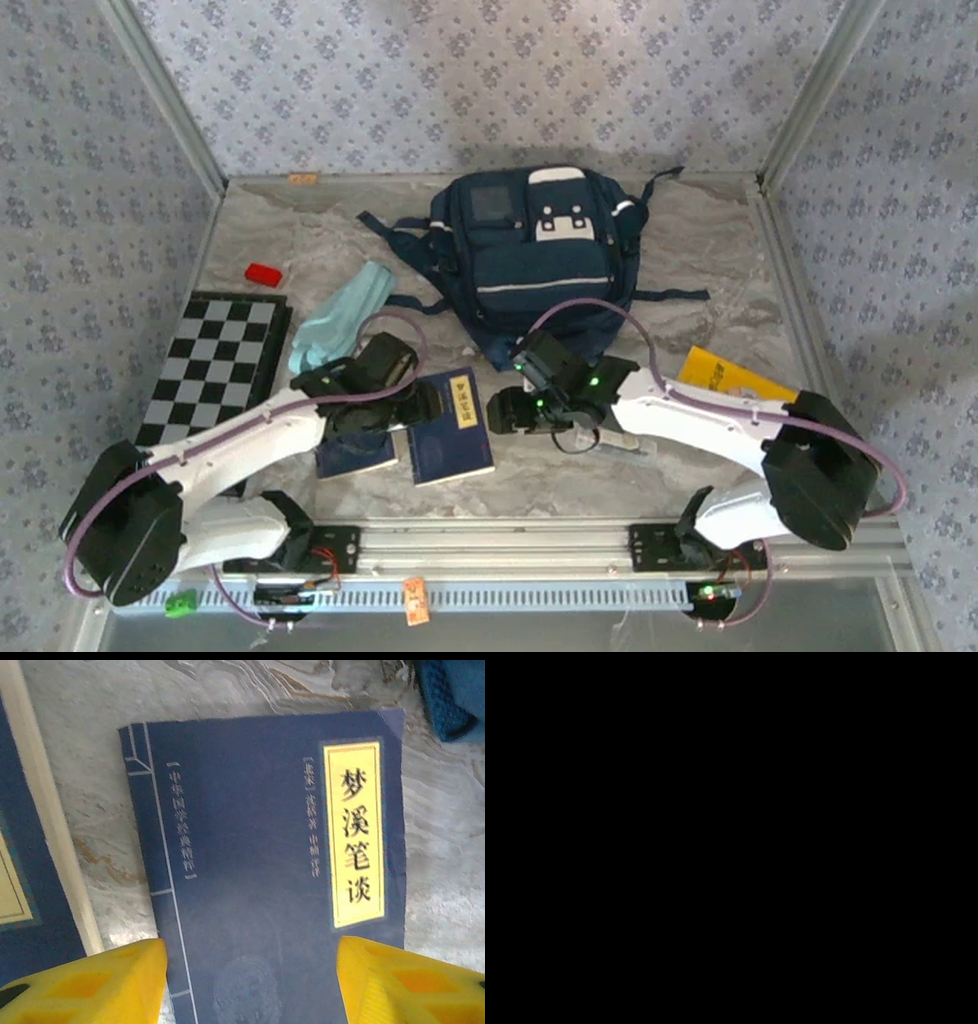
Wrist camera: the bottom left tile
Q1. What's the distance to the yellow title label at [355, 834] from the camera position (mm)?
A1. approx. 149 millimeters

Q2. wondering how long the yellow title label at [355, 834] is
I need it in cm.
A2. approx. 9.2 centimeters

